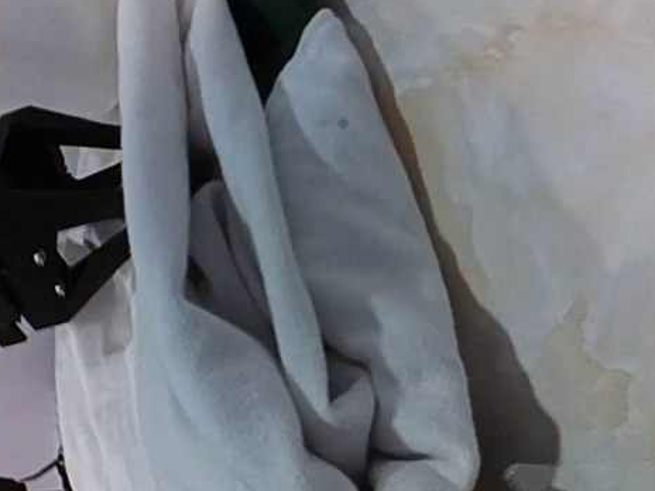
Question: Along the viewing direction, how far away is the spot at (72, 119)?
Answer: Maybe 20.7 cm.

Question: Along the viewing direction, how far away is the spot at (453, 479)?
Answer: Maybe 7.5 cm.

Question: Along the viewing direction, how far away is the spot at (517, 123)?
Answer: Maybe 8.9 cm.

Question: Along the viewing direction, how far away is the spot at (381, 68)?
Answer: Maybe 12.1 cm.

